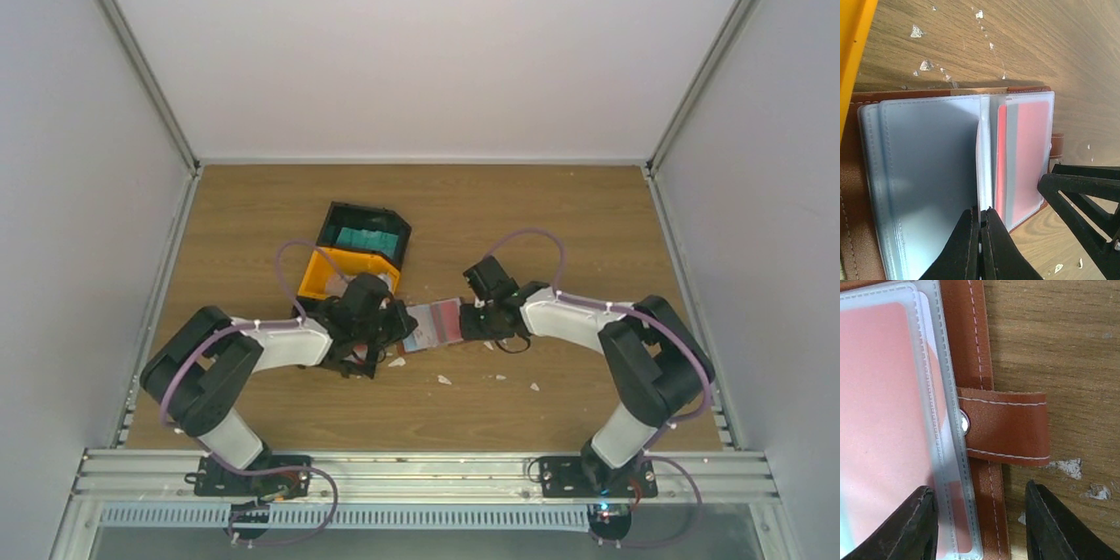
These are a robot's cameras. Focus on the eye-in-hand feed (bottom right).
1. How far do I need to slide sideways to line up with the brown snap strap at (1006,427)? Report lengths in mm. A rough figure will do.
Right by 7 mm.
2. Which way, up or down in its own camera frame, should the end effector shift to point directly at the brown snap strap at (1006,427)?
Up.
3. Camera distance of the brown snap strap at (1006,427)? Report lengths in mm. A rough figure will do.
Approximately 85 mm.
